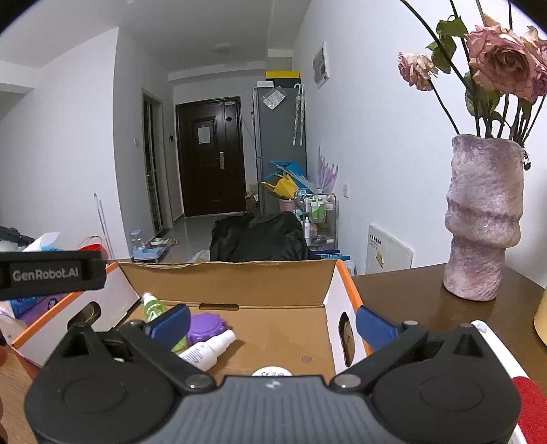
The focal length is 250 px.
- z offset the surface at (263, 189) from the surface at (332, 142): 3.3 feet
- z offset the surface at (341, 166) from the surface at (436, 127): 3.3 feet
- z offset the surface at (250, 88) from the surface at (217, 34): 4.8 feet
